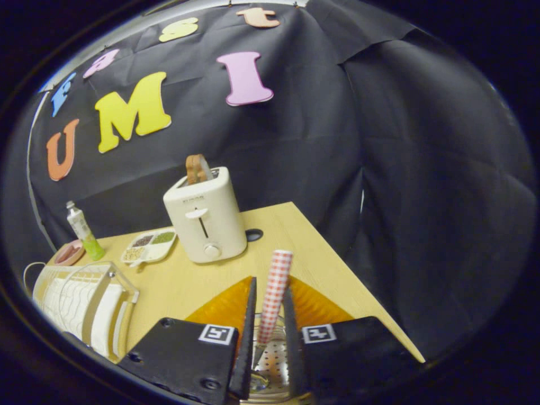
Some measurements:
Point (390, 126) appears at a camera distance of 458 millimeters.
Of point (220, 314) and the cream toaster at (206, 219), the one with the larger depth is the cream toaster at (206, 219).
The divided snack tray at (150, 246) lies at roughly 399 millimeters from the camera.
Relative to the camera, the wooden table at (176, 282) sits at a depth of 290 millimeters.
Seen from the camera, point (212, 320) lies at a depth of 73 millimeters.
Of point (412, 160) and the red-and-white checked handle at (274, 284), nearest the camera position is the red-and-white checked handle at (274, 284).
